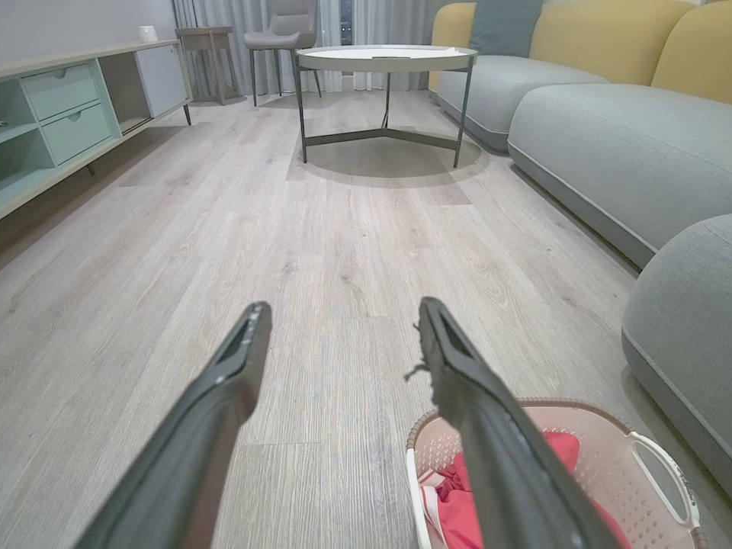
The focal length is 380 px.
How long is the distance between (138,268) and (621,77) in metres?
2.207

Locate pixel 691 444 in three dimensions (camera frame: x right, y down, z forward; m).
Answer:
(0.488, 0.255, 0.558)

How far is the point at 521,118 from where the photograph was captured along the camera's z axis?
1.559 metres

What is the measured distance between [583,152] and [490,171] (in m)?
0.520

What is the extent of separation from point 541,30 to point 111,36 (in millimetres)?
2859

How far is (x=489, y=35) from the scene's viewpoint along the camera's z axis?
2575 mm

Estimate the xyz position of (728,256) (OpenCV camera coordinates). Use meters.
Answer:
(0.493, -0.024, 0.501)

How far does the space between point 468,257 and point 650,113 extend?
2.189 feet

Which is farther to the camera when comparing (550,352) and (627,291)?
(627,291)

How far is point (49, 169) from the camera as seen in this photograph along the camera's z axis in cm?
120.9

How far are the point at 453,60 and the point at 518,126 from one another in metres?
0.390

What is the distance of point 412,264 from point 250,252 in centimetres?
48.5

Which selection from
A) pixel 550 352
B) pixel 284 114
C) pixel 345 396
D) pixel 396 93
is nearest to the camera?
pixel 345 396

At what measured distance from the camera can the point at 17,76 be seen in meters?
1.040

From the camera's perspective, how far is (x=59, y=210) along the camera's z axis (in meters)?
1.368

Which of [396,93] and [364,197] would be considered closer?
[364,197]

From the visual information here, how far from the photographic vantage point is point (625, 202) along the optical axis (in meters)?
0.989

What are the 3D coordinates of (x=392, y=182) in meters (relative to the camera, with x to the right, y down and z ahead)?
(0.109, -0.391, 1.566)

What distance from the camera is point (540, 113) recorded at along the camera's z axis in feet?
4.672

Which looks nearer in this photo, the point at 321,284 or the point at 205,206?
the point at 321,284

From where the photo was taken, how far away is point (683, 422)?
560 mm

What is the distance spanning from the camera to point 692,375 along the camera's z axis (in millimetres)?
537

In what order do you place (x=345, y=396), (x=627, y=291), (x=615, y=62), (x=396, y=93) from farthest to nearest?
(x=396, y=93) > (x=615, y=62) > (x=627, y=291) > (x=345, y=396)
